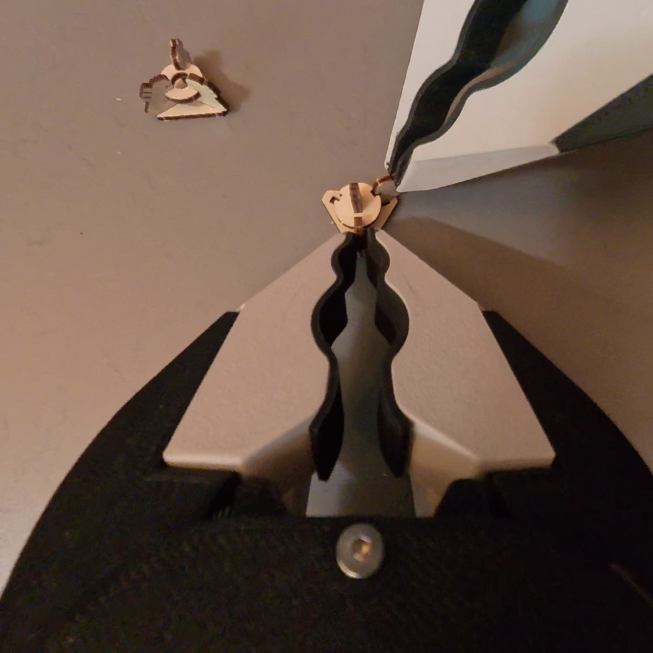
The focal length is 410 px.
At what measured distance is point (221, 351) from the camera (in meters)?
0.088

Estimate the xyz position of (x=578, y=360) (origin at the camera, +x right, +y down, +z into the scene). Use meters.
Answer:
(0.096, 0.012, 0.146)

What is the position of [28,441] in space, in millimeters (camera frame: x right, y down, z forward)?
(-98, 36, 154)

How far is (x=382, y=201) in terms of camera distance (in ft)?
0.507

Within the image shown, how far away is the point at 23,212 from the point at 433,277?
0.158 metres

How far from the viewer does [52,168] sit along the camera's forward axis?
0.542ft

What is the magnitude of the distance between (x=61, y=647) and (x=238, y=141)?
15.8cm

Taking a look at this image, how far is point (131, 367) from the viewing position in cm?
15.5

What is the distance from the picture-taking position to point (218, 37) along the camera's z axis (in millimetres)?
169

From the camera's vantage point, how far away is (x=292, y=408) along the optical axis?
2.99 inches

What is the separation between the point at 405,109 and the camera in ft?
0.374

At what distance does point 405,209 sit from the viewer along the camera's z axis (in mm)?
156

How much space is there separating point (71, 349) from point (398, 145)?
0.134 m

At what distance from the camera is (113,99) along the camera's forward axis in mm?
168

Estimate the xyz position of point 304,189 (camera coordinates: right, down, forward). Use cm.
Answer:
(-0.8, -5.7, 16.0)
